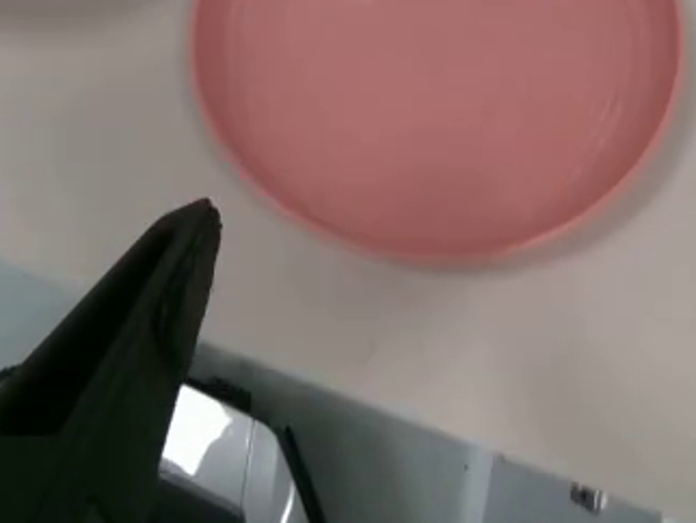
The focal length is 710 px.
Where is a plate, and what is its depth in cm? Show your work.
Pixel: (437, 57)
Edge pixels: (193, 57), (681, 57)
Size in the image = 681 − 193 = 488 px
Actual size ≈ 16.6 cm
Depth = focal length × actual size / size in the image = 710 × 16.6 / 488 = 24.2 cm
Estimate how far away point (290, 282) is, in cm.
23.5
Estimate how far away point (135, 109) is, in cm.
25.0
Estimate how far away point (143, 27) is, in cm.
25.7
